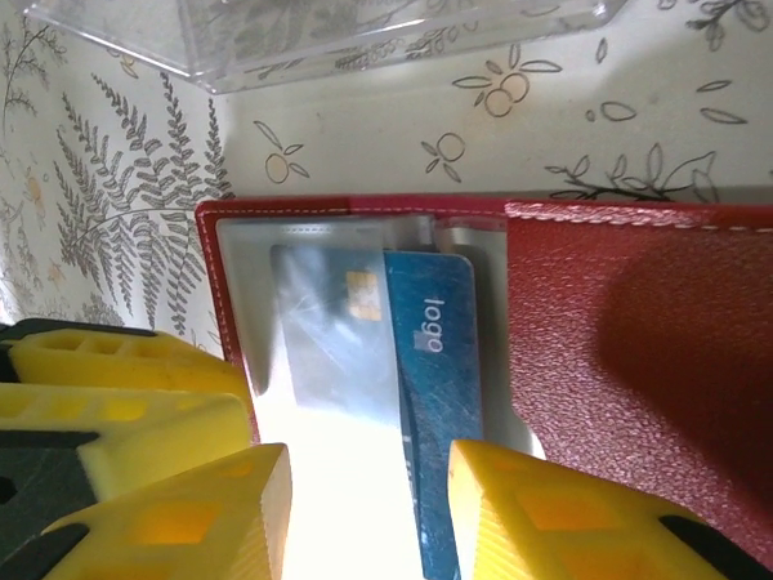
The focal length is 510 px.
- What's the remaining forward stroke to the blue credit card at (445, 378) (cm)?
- 1.5 cm.
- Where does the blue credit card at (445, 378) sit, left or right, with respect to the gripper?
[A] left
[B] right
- [B] right
